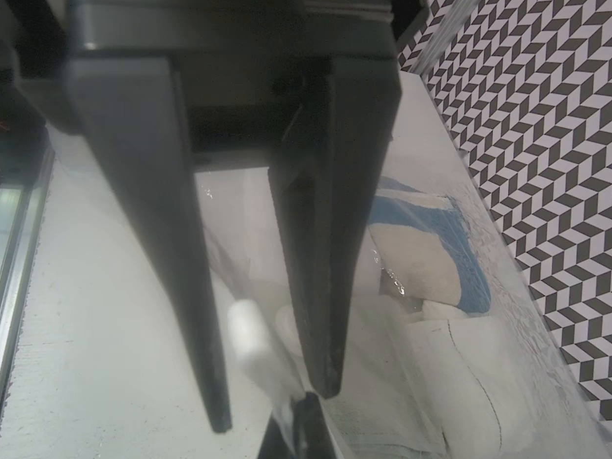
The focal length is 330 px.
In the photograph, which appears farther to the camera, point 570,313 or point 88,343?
point 570,313

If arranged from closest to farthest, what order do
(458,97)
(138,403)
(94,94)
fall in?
(94,94) → (138,403) → (458,97)

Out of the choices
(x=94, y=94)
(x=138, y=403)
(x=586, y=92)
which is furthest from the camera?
(x=586, y=92)

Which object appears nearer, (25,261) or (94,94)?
(94,94)

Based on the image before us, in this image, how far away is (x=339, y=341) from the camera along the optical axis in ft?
0.334

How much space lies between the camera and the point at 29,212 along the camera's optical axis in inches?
12.34

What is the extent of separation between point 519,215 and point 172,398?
60.1 cm

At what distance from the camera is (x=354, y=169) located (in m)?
0.084

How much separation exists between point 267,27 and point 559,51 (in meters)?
0.680

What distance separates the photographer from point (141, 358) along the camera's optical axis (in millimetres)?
306

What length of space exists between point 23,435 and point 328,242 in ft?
1.048

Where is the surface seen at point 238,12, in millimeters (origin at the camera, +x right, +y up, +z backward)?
(-14, 43, -66)

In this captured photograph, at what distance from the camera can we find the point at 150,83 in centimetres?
5.9

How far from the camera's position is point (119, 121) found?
0.059 m

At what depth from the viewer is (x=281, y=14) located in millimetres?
71

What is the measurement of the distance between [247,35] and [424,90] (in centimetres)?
82.0

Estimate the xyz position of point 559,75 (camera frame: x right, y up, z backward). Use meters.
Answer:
(0.390, 0.227, -0.567)

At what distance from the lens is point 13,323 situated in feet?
0.889

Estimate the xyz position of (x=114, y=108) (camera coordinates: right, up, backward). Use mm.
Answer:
(-36, 22, -58)

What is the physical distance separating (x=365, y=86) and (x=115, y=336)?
1.080 ft

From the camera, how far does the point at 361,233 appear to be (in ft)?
0.306

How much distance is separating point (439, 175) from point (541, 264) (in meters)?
0.212

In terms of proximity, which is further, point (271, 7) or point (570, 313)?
point (570, 313)
